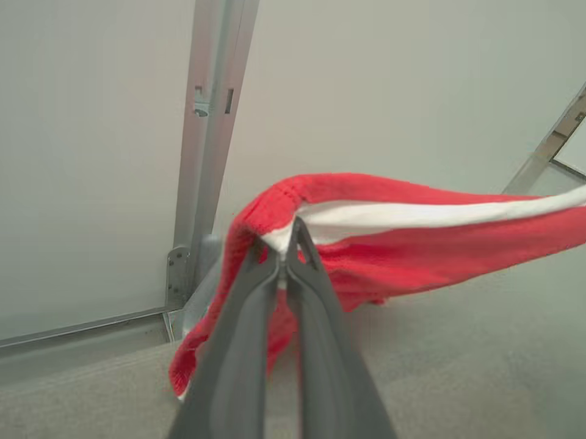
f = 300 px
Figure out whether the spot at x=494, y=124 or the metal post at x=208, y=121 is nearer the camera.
The metal post at x=208, y=121
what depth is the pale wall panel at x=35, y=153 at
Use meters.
0.294 meters
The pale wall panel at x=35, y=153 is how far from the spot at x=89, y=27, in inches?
5.8 inches
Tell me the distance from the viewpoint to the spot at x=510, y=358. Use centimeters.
40.5 centimeters
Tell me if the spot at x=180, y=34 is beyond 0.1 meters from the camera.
Yes
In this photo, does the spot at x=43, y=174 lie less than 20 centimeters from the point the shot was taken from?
No
